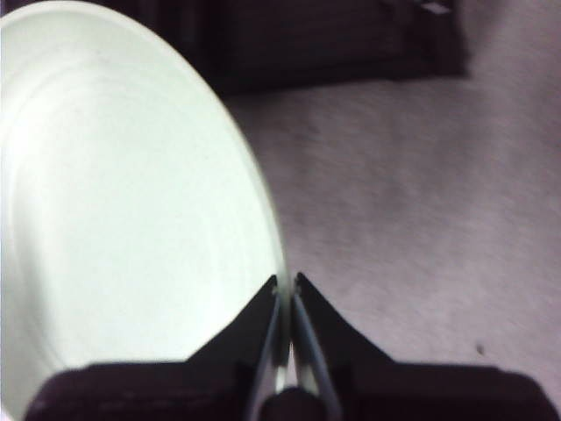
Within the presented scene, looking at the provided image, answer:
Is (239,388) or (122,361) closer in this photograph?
(239,388)

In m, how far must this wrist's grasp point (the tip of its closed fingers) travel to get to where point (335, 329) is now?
0.042

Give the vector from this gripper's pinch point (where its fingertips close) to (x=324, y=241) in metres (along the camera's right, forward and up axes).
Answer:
(0.026, 0.142, 0.003)

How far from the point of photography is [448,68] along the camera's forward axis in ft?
0.739

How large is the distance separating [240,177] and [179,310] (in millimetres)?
69

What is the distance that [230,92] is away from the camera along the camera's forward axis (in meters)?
0.308

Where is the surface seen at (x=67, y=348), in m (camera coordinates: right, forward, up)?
(-0.115, 0.207, -0.073)

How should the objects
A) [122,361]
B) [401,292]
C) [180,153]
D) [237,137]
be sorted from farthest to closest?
1. [401,292]
2. [122,361]
3. [180,153]
4. [237,137]

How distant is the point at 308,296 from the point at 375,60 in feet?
0.598

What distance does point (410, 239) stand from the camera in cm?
24.9

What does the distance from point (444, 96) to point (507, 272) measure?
11.0 cm

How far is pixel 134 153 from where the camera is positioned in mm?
171

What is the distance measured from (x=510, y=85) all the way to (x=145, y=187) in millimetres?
205

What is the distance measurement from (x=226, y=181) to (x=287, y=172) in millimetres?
143

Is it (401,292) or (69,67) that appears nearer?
(69,67)

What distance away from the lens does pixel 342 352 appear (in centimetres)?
8.4

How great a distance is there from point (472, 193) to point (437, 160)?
0.028 m

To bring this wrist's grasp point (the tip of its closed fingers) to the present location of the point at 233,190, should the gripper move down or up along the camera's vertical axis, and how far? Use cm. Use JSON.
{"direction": "up", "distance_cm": 3.3}

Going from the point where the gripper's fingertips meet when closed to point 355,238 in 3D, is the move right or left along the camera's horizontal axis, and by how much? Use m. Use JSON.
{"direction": "right", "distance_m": 0.046}

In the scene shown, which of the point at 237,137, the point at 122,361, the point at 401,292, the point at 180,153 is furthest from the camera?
the point at 401,292

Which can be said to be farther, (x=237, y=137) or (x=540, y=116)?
(x=540, y=116)

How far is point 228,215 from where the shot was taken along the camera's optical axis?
0.507ft

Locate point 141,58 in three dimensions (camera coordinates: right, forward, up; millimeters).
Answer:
(-55, 150, 57)

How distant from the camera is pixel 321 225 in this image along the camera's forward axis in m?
0.277

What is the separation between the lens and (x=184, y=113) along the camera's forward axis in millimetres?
152

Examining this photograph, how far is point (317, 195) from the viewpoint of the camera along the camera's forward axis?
10.99 inches

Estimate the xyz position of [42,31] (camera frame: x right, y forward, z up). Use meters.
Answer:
(-0.100, 0.161, 0.073)
